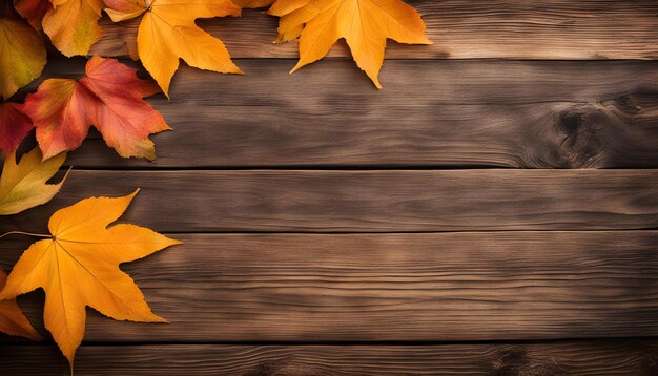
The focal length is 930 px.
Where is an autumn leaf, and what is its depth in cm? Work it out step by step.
Location: (97, 109)
Endpoints: (24, 109), (159, 112)
Apparent size = sqrt((159 - 24)^2 + (112 - 109)^2) = 135 px
True size ≈ 9.5 cm
Distance from the camera = focal length * true size / apparent size = 930 * 9.5 / 135 = 65.4 cm
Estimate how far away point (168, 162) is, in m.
0.683
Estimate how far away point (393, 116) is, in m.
0.688
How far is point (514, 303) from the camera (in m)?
0.687
